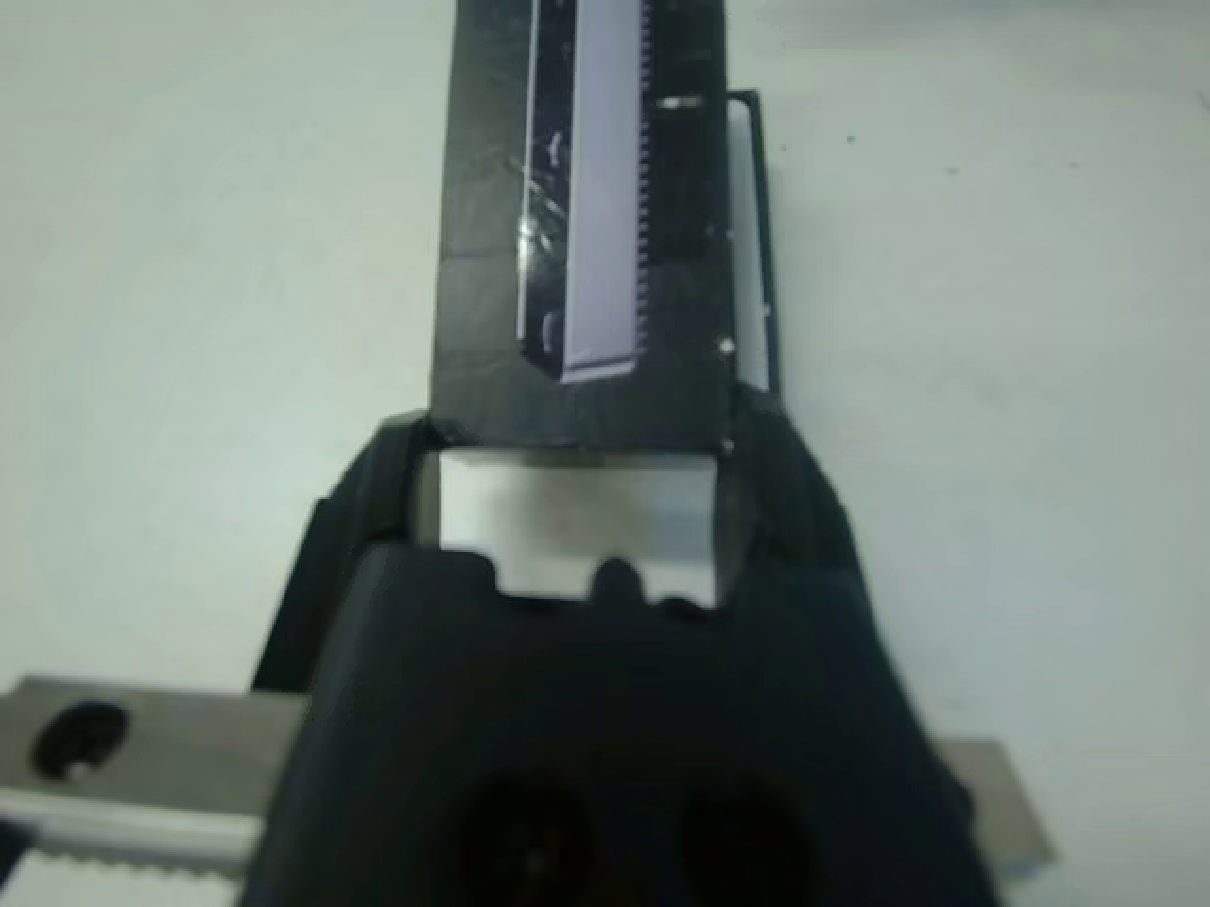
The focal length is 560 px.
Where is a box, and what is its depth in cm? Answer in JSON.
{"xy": [587, 322], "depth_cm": 9.8}
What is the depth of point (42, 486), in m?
0.142
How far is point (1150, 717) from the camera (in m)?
0.106
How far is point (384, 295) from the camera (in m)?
0.158
